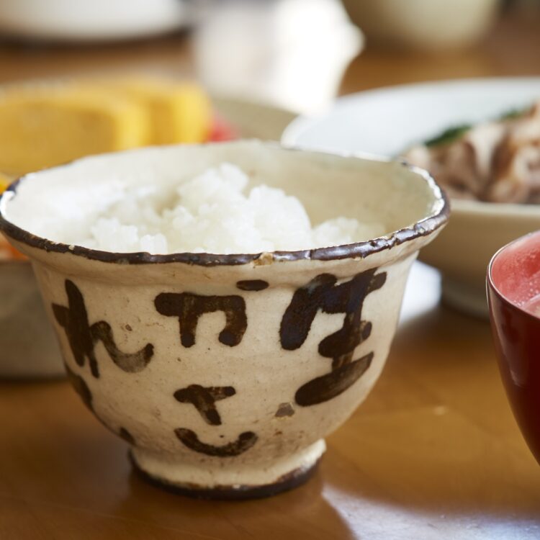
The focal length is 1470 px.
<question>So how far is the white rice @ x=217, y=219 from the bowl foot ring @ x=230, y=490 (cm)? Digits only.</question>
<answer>7.3</answer>
